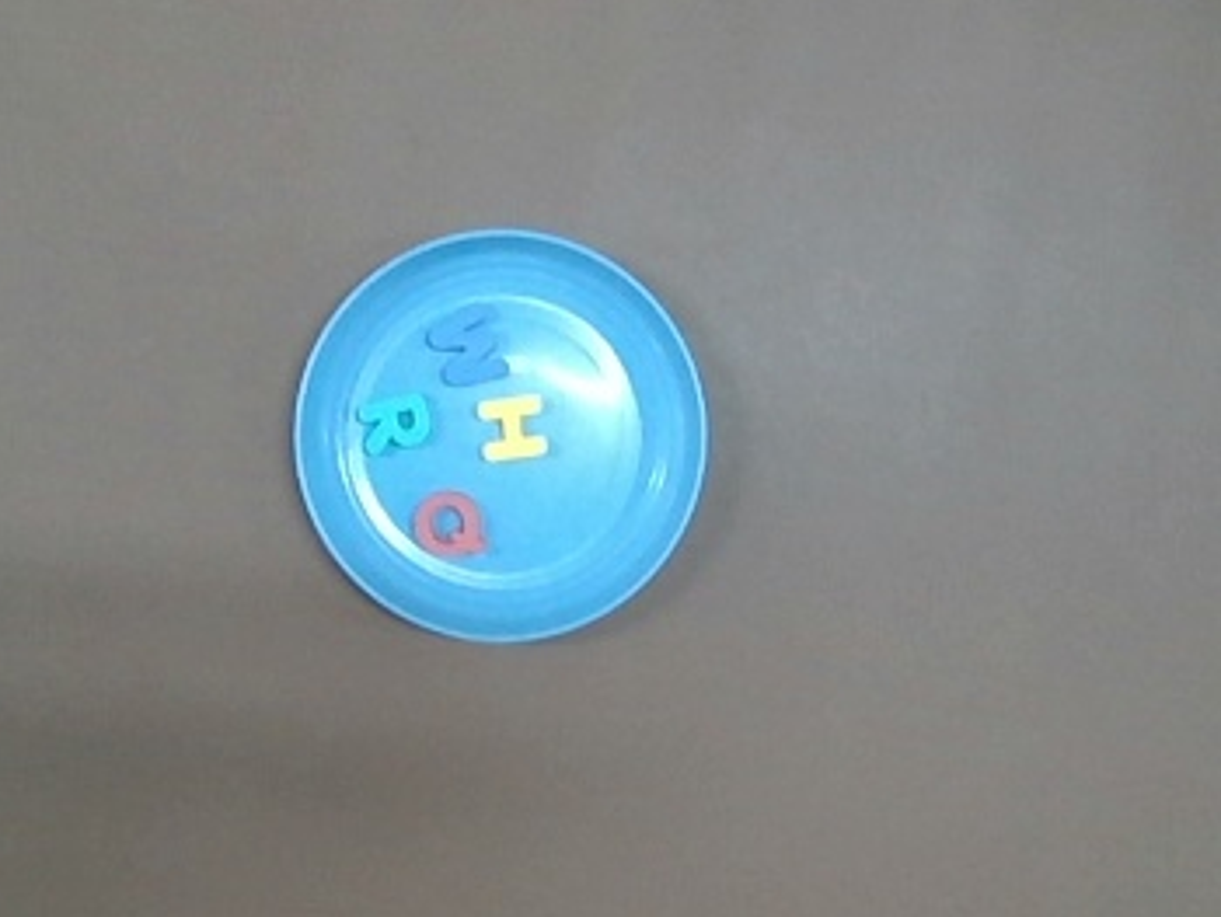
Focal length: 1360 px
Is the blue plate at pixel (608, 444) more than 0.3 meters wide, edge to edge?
No.
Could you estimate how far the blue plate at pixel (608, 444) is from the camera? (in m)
Close to 0.668 meters.
